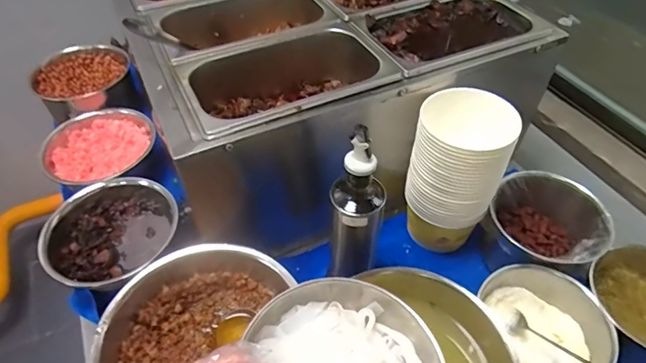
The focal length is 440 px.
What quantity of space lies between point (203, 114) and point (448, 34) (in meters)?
0.381

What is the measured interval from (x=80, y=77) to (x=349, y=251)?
629 millimetres

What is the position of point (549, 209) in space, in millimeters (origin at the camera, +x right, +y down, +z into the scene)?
(332, 41, 644)

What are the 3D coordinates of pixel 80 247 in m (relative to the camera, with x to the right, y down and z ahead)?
(-0.334, 0.091, 0.604)

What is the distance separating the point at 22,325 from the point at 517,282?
135.4 centimetres

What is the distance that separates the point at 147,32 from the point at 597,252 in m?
0.630

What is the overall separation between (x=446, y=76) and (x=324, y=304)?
1.154 feet

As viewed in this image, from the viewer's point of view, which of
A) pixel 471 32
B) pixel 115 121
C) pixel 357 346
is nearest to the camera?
pixel 357 346

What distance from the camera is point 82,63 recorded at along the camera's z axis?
2.713ft

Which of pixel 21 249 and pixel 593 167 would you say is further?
pixel 21 249

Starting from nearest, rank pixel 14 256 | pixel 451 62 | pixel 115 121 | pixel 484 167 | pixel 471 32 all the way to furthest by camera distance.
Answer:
pixel 484 167 < pixel 451 62 < pixel 471 32 < pixel 115 121 < pixel 14 256

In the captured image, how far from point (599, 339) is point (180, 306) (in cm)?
52.2

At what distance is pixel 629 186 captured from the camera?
0.752m

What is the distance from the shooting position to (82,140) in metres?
0.748

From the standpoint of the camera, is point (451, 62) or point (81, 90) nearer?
point (451, 62)

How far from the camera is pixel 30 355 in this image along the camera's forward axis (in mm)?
1240

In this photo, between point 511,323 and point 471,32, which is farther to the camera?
point 471,32

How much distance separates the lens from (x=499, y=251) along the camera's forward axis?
24.87 inches

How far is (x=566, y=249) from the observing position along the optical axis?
0.612 meters

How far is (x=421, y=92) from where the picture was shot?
0.559 m

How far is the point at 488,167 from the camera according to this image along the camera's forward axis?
1.730 feet

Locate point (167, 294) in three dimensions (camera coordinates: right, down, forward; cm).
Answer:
(-19.8, 14.3, 55.7)

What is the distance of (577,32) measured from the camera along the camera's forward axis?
1051mm
